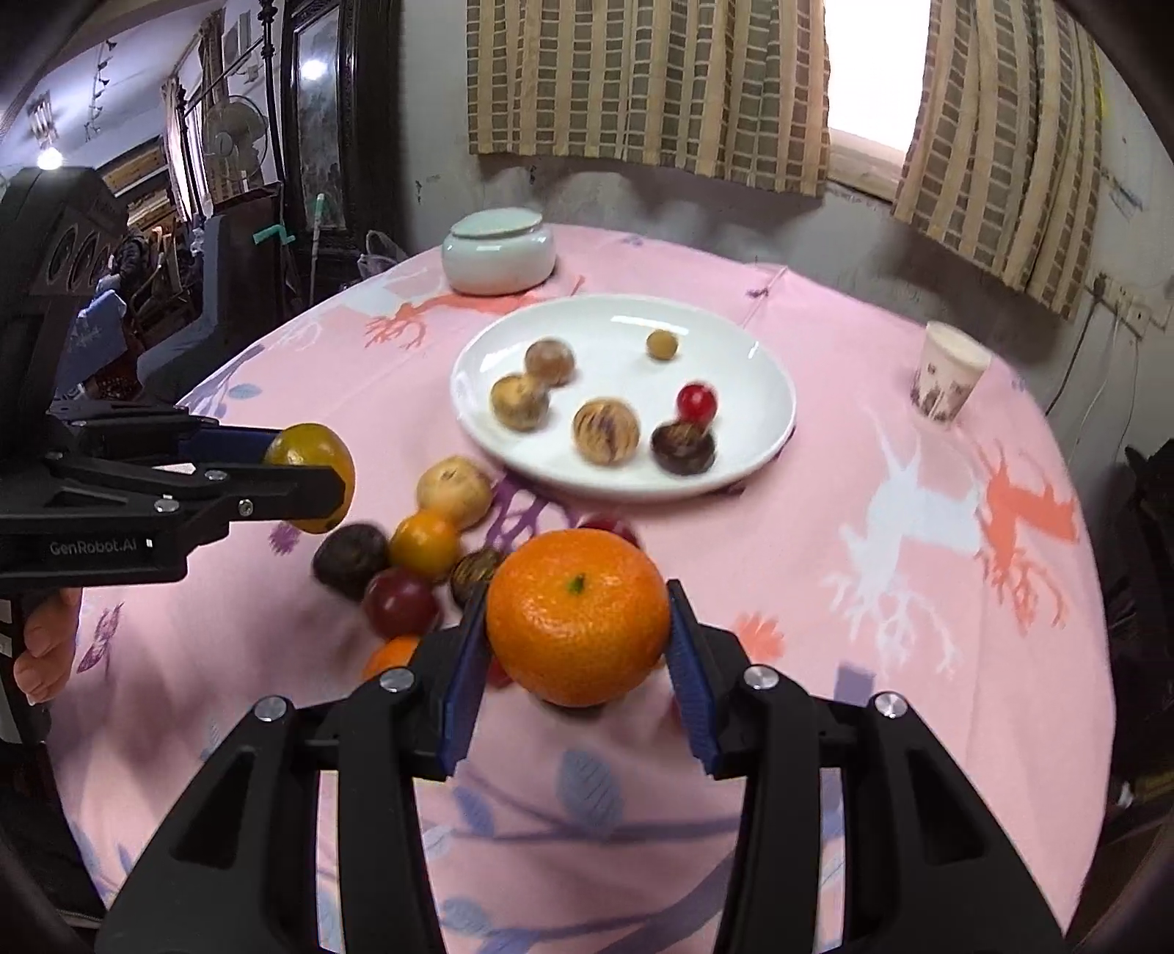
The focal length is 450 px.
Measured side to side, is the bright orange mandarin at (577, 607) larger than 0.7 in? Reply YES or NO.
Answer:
YES
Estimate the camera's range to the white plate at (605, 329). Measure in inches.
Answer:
Roughly 16.0 in
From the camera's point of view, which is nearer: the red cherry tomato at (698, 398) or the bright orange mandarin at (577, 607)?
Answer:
The bright orange mandarin
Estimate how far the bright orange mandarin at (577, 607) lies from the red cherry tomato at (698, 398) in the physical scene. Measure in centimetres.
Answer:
Roughly 24.0 cm
